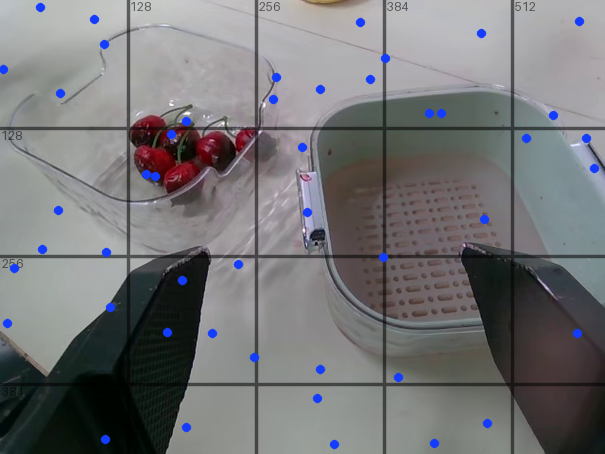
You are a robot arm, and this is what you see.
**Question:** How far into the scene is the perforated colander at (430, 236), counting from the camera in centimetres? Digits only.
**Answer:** 24.6

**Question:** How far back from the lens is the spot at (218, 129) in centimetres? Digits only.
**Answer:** 32.6

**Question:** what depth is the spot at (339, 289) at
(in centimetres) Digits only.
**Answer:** 16.3

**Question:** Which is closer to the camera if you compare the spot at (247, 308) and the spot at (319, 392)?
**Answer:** spot at (319, 392)

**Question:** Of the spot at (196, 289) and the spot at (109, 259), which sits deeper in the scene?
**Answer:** spot at (109, 259)

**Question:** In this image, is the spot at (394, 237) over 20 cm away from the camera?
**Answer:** yes

